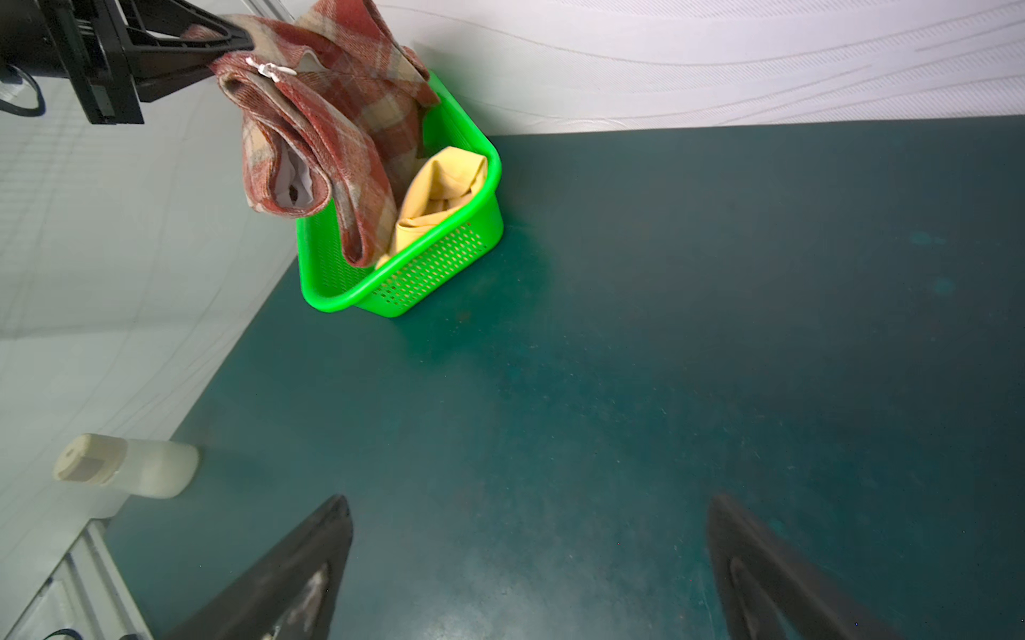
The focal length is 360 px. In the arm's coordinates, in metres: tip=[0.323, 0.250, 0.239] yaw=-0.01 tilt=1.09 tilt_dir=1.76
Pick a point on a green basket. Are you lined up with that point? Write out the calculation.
Green basket: pixel (386, 292)
Where the gripper would land if it went straight down: (627, 546)
Error right in the picture ≈ -0.225 m
Error up in the picture ≈ 0.241 m
Picture right, in the arm's axes = (cos(yaw), sin(yaw)) = (cos(-0.01), sin(-0.01)) = (1.000, -0.010)
Picture up, in the arm's axes = (-sin(yaw), cos(yaw)) = (0.010, 1.000)
Move = error right × picture right + error up × picture up = -0.225 × (1.000, -0.010) + 0.241 × (0.010, 1.000) = (-0.223, 0.243) m
Target = tip + move = (0.323, 0.250) + (-0.223, 0.243) = (0.100, 0.493) m
Distance to move = √((-0.223)² + 0.243²) = 0.330 m
Lined up (within 0.02 m)? 0.330 ≥ 0.02, so no
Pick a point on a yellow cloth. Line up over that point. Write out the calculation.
Yellow cloth: pixel (446, 183)
Where the gripper would land if it went straight down: (627, 546)
Error right in the picture ≈ -0.132 m
Error up in the picture ≈ 0.333 m
Picture right, in the arm's axes = (cos(yaw), sin(yaw)) = (cos(-0.01), sin(-0.01)) = (1.000, -0.010)
Picture up, in the arm's axes = (-sin(yaw), cos(yaw)) = (0.010, 1.000)
Move = error right × picture right + error up × picture up = -0.132 × (1.000, -0.010) + 0.333 × (0.010, 1.000) = (-0.129, 0.334) m
Target = tip + move = (0.323, 0.250) + (-0.129, 0.334) = (0.194, 0.584) m
Distance to move = √((-0.129)² + 0.334²) = 0.358 m
Lined up already (within 0.02 m)? 0.358 ≥ 0.02, so no
